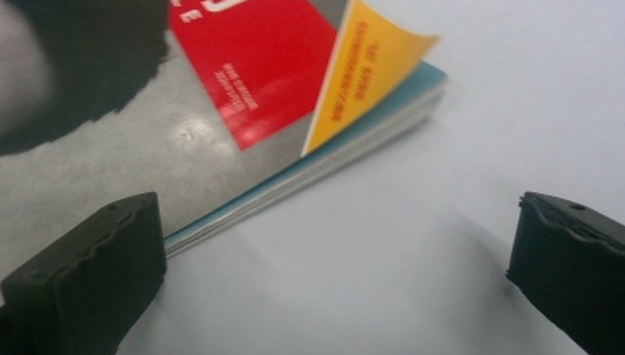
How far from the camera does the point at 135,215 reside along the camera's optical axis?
72 millimetres

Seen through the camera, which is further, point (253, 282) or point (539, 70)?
point (539, 70)

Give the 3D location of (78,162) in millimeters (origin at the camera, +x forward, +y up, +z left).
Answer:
(98, 4, 66)

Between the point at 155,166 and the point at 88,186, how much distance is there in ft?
0.060

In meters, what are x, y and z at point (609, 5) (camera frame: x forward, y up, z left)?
(0.148, 0.070, -0.121)

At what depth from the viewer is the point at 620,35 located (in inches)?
5.54

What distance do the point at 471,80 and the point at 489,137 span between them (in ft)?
0.076

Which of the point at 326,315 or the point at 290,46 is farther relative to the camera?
the point at 290,46

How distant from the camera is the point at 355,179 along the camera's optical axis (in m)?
0.107

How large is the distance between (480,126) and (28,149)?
0.135 m

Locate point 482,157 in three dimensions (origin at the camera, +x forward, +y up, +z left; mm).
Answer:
(113, 6, -54)

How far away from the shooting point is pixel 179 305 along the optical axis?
0.079 metres

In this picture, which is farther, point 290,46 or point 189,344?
point 290,46

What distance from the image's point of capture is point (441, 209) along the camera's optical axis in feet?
0.342

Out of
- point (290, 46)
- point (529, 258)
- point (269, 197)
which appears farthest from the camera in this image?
point (290, 46)

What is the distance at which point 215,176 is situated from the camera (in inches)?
4.07

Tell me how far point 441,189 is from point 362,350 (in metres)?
0.051

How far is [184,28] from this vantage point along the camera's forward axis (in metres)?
0.124

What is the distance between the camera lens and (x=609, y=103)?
0.411 feet

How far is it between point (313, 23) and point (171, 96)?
57 mm

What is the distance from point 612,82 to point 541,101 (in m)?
0.031

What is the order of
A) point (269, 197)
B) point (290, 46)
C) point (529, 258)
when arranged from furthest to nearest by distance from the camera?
1. point (290, 46)
2. point (269, 197)
3. point (529, 258)

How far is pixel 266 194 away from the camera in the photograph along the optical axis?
0.101m
